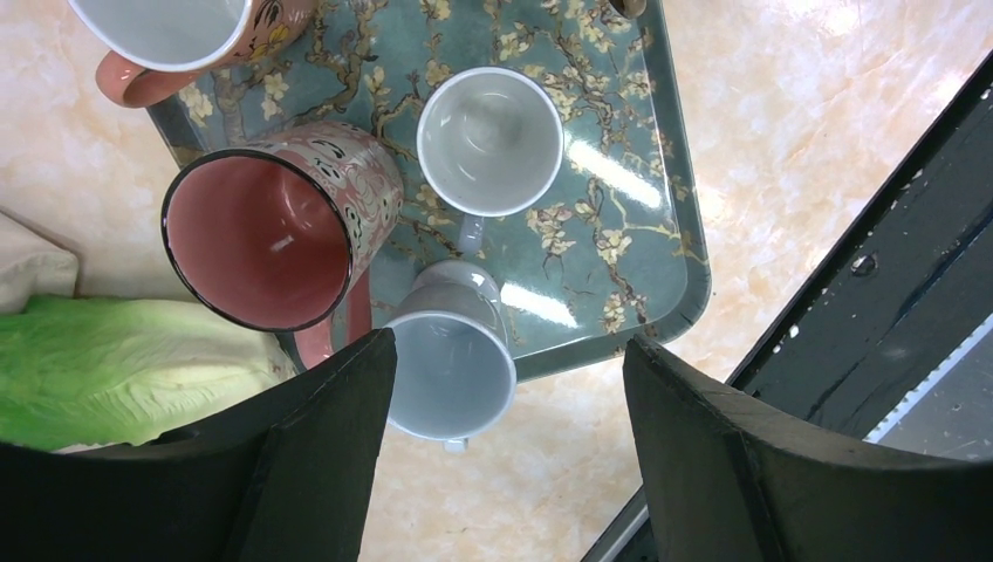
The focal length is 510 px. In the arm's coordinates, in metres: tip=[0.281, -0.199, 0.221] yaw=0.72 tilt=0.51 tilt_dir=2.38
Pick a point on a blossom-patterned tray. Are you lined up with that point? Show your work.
Blossom-patterned tray: pixel (594, 260)
Where the gripper would land: (519, 203)
Offset right in the picture ≈ 0.052 m
Offset up in the picture ≈ -0.041 m
Picture right, in the arm's axes = (cos(yaw), sin(yaw)) = (cos(0.72), sin(0.72)) = (0.752, 0.659)
Picture up, in the arm's axes = (-sin(yaw), cos(yaw)) = (-0.659, 0.752)
Move = offset right × picture right + offset up × picture up = 0.052 × (0.752, 0.659) + (-0.041) × (-0.659, 0.752) = (0.066, 0.003) m
New position = tip + move = (0.281, -0.199) + (0.066, 0.003) = (0.347, -0.196) m
Distance to move = √(0.066² + 0.003²) = 0.066 m
Lined up (within 0.02 m)? 0.066 ≥ 0.02, so no
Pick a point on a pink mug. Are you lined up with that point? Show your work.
Pink mug: pixel (280, 205)
Where the gripper would land: (519, 203)
Offset right in the picture ≈ -0.150 m
Offset up in the picture ≈ 0.003 m
Picture right, in the arm's axes = (cos(yaw), sin(yaw)) = (cos(0.72), sin(0.72)) = (0.752, 0.659)
Picture up, in the arm's axes = (-sin(yaw), cos(yaw)) = (-0.659, 0.752)
Move = offset right × picture right + offset up × picture up = -0.150 × (0.752, 0.659) + 0.003 × (-0.659, 0.752) = (-0.115, -0.097) m
New position = tip + move = (0.281, -0.199) + (-0.115, -0.097) = (0.166, -0.296) m
Distance to move = √((-0.115)² + (-0.097)²) = 0.150 m
Lined up (within 0.02 m)? 0.150 ≥ 0.02, so no
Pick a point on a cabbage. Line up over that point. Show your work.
Cabbage: pixel (122, 369)
Where the gripper would land: (519, 203)
Offset right in the picture ≈ -0.236 m
Offset up in the picture ≈ -0.086 m
Picture right, in the arm's axes = (cos(yaw), sin(yaw)) = (cos(0.72), sin(0.72)) = (0.752, 0.659)
Picture up, in the arm's axes = (-sin(yaw), cos(yaw)) = (-0.659, 0.752)
Move = offset right × picture right + offset up × picture up = -0.236 × (0.752, 0.659) + (-0.086) × (-0.659, 0.752) = (-0.121, -0.220) m
New position = tip + move = (0.281, -0.199) + (-0.121, -0.220) = (0.160, -0.419) m
Distance to move = √((-0.121)² + (-0.220)²) = 0.251 m
Lined up before moving (within 0.02 m)? 0.251 ≥ 0.02, so no
